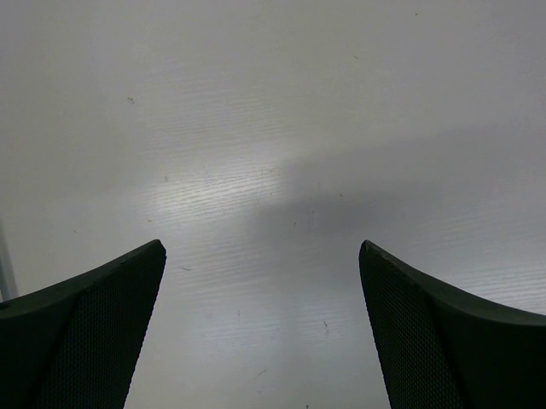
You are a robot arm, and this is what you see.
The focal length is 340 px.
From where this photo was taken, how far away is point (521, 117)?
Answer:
I'd say 29.9cm.
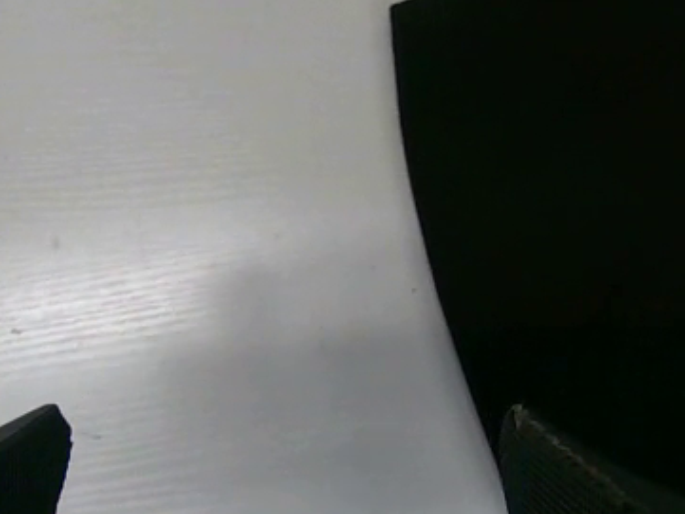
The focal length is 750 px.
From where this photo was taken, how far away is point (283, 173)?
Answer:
I'd say 35.0cm.
